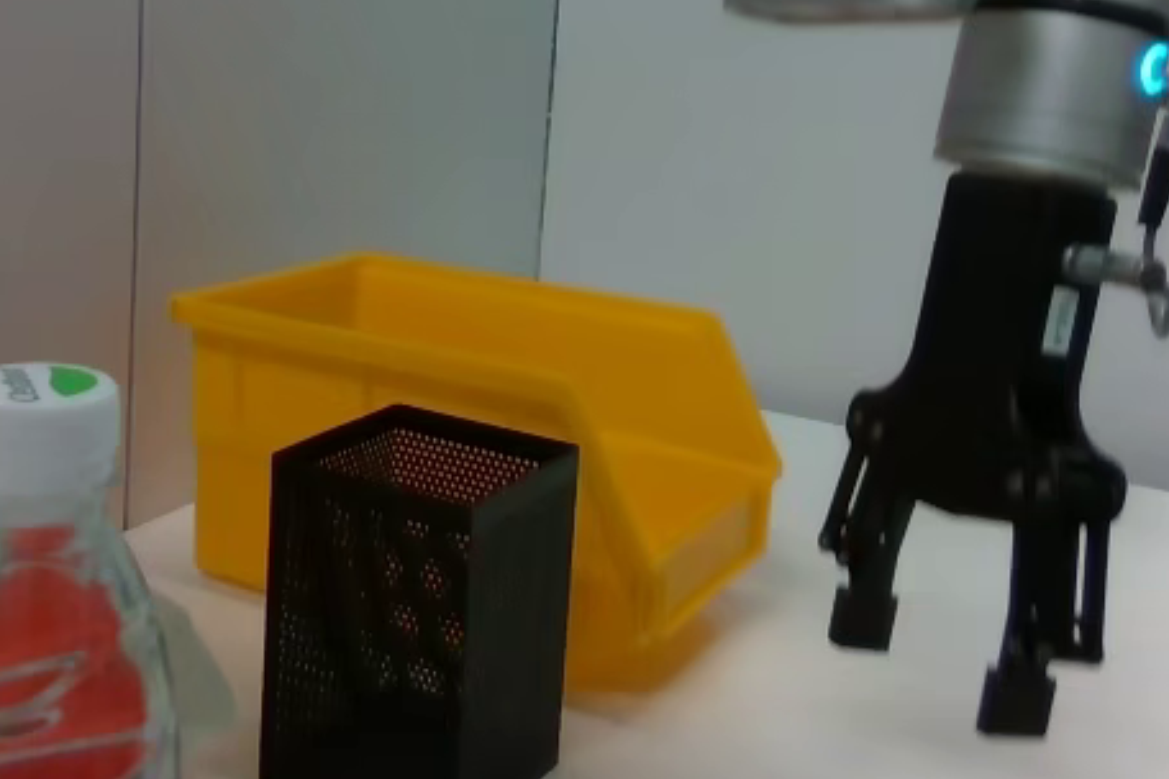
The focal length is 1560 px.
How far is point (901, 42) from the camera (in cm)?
93.1
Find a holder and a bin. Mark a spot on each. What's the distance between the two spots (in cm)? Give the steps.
Holder: pixel (411, 636), depth ≈ 45.7 cm
Bin: pixel (485, 406), depth ≈ 56.3 cm
Difference in the image plane ≈ 5.8 cm
Depth difference = 56.3 − 45.7 = 10.6 cm
Straight-line distance = √(difference in the image plane² + depth difference²) = √(5.8² + 10.6²) = 12.1 cm
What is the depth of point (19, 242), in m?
0.618
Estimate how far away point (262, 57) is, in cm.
74.3
